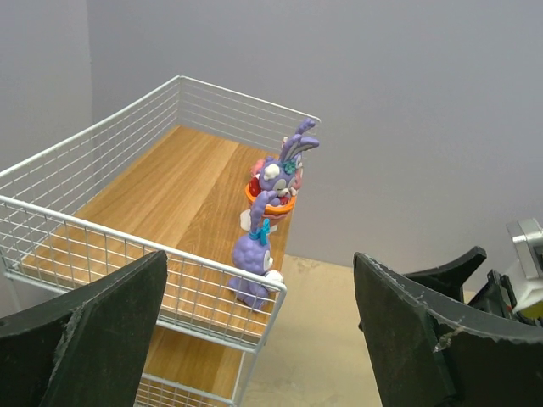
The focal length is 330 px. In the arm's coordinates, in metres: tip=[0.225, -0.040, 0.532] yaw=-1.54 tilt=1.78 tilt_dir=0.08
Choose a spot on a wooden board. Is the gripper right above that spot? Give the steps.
Wooden board: at (180, 198)
Spot straight below the gripper: (218, 378)
Gap right in the image ~ -0.063 m
Gap up in the image ~ 0.177 m
Image right, in the arm's axes = (cos(yaw), sin(yaw)) = (cos(-1.54), sin(-1.54)) = (0.031, -1.000)
Image up, in the arm's axes = (-sin(yaw), cos(yaw)) = (1.000, 0.031)
Move = gap right * image right + gap up * image up = -0.063 * (0.031, -1.000) + 0.177 * (1.000, 0.031) = (0.175, 0.068) m
Target = tip + move = (0.225, -0.040) + (0.175, 0.068) = (0.400, 0.028) m
Distance to move = sqrt(0.175**2 + 0.068**2) = 0.188 m
Lined up (within 0.02 m)? 0.188 >= 0.02, so no
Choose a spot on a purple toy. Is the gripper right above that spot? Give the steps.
Purple toy: at (251, 258)
Spot straight below the gripper: (218, 378)
Gap right in the image ~ 0.008 m
Gap up in the image ~ 0.063 m
Image right, in the arm's axes = (cos(yaw), sin(yaw)) = (cos(-1.54), sin(-1.54)) = (0.031, -1.000)
Image up, in the arm's axes = (-sin(yaw), cos(yaw)) = (1.000, 0.031)
Move = gap right * image right + gap up * image up = 0.008 * (0.031, -1.000) + 0.063 * (1.000, 0.031) = (0.063, -0.006) m
Target = tip + move = (0.225, -0.040) + (0.063, -0.006) = (0.288, -0.046) m
Distance to move = sqrt(0.063**2 + (-0.006)**2) = 0.063 m
Lined up (within 0.02 m)? 0.063 >= 0.02, so no
